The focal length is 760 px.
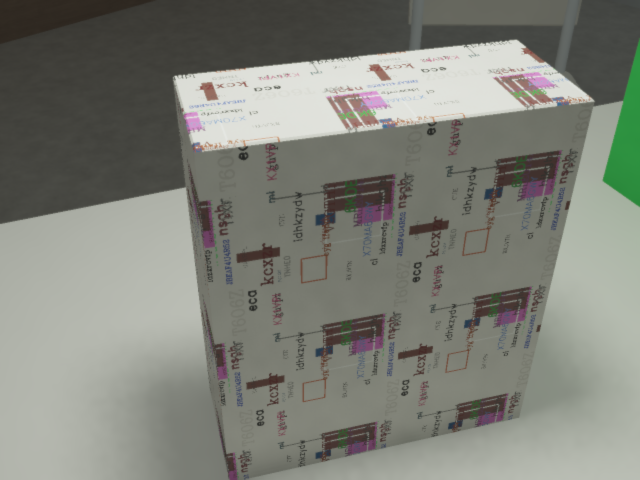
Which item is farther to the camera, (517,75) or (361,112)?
(517,75)

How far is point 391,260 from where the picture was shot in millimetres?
314

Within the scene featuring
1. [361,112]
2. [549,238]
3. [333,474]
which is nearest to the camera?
[361,112]

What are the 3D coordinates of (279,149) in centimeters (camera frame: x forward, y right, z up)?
(26.9, -1.4, 3.2)

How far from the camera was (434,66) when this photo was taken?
1.046ft

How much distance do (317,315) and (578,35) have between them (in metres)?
3.433

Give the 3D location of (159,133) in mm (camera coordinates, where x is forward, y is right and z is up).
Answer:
(2643, -561, 372)

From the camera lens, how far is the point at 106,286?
491mm

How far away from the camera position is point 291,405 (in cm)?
34.9

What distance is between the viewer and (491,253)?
32.7cm

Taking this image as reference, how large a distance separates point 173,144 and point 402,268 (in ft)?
7.704

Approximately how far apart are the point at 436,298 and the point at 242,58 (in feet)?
9.768

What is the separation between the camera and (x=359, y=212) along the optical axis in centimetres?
29.5

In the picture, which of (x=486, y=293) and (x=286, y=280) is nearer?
(x=286, y=280)

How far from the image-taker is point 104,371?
0.430 metres

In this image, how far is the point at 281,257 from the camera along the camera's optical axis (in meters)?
0.297

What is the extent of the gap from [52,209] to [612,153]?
1.963 m

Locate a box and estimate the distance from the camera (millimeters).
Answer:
[374, 243], 306 millimeters
